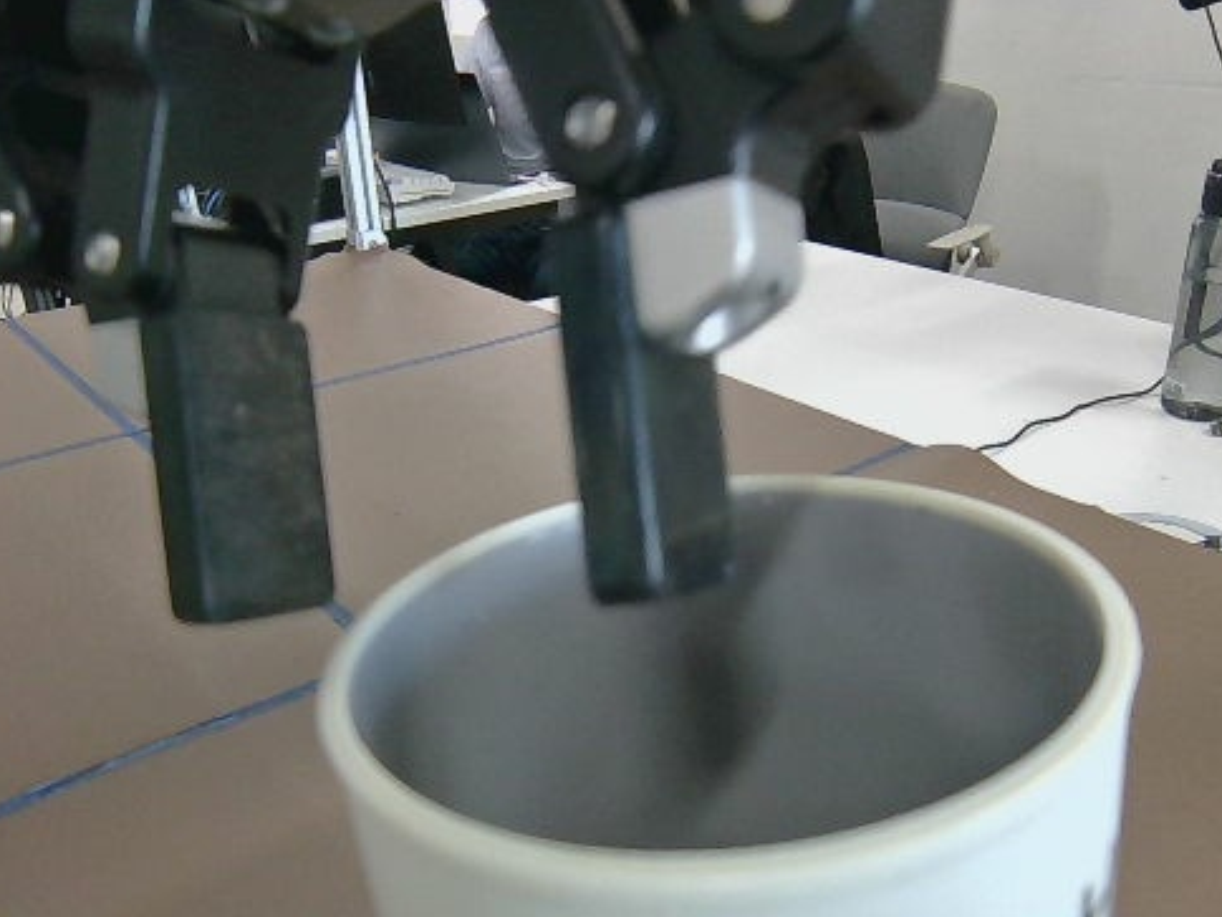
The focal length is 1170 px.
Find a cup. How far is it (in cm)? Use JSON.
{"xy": [738, 865], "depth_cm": 8.6}
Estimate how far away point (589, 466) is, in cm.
12.4
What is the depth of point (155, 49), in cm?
13.9
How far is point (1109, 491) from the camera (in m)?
0.966
